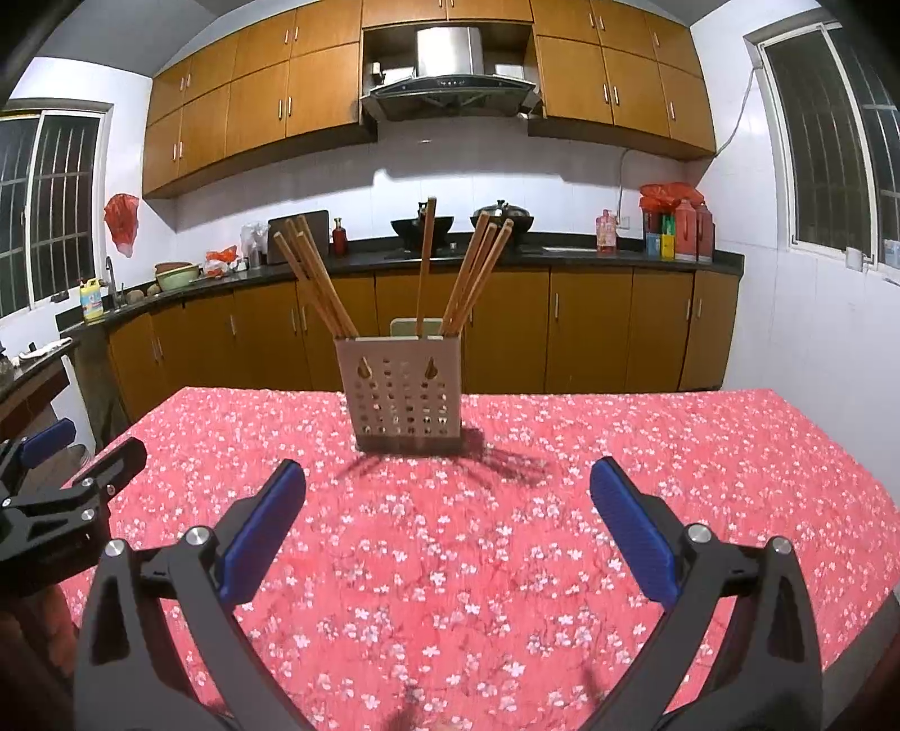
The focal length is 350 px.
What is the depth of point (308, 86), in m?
1.239
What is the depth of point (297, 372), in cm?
160.4
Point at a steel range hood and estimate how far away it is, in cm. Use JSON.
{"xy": [451, 85], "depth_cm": 121.4}
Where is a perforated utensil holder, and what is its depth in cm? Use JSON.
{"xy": [401, 384], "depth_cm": 36.2}
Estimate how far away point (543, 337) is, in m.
1.526
